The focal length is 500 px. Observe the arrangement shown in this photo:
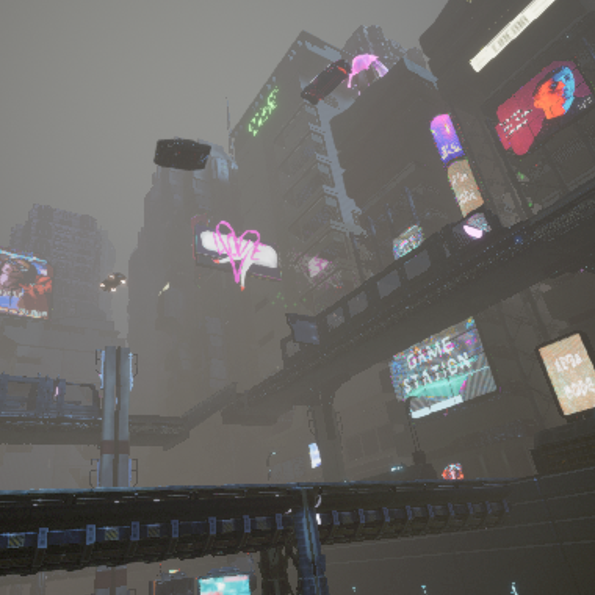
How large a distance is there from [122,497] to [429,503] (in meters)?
14.2

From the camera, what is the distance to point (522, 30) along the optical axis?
42.8 metres

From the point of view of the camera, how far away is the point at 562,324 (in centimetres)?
4946

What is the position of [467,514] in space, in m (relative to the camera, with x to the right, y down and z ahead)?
(7.67, 9.96, 24.04)

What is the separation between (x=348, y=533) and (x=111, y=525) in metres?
9.37

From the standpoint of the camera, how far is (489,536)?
88.0 ft

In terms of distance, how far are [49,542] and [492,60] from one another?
155ft

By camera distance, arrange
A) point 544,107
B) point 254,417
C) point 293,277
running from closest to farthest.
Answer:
point 544,107 → point 254,417 → point 293,277

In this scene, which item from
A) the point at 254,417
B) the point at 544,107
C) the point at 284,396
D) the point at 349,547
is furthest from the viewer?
the point at 254,417

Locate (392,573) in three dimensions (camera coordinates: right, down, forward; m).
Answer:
(5.62, 16.88, 31.54)

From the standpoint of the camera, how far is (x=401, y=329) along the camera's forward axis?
3663cm

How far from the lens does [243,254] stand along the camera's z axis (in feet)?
238

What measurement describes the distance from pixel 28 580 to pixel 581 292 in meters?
60.0

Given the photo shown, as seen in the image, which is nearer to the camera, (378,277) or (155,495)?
(155,495)

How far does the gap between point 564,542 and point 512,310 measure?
24249 millimetres

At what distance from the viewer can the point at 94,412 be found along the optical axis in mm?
39703

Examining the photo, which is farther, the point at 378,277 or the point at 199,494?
the point at 378,277

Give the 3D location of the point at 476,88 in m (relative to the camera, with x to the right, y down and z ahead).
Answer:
(16.06, -19.08, 47.33)

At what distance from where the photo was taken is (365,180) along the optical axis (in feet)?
184

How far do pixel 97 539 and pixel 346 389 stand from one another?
46.8 metres

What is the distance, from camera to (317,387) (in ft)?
153

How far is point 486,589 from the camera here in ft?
87.7

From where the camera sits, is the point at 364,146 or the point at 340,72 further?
the point at 364,146
